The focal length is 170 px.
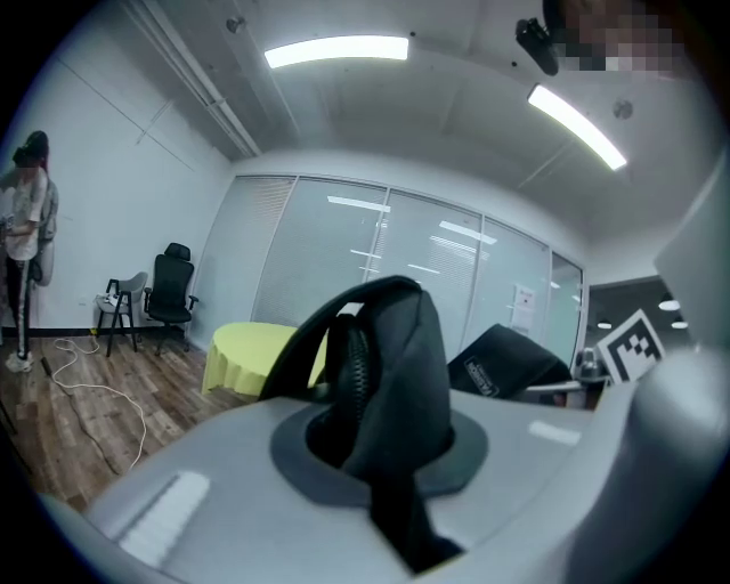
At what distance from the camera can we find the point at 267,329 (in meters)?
1.264

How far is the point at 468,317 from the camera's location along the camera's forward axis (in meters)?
1.605

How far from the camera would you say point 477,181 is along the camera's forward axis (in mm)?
1734

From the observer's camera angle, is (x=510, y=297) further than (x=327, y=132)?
No

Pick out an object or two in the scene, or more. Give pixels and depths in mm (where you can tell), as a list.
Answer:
- person (22,245)
- yellow table (254,353): 780 mm

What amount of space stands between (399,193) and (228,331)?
79.95 inches

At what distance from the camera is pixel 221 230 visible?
178.5 cm

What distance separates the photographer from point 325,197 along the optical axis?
1.774 meters

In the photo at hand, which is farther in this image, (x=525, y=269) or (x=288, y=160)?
(x=288, y=160)

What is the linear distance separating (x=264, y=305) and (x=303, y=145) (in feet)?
7.122

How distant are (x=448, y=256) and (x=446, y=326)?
0.728 m

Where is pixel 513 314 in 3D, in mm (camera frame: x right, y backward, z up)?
(1653, -1584, -258)

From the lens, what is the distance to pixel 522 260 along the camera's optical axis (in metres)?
1.641

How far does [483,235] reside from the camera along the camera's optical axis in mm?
1684

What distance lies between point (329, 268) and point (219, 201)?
199.8cm

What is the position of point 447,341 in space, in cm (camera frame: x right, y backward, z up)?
(80.7, -159.1, -50.3)

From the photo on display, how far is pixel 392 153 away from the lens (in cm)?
179.9
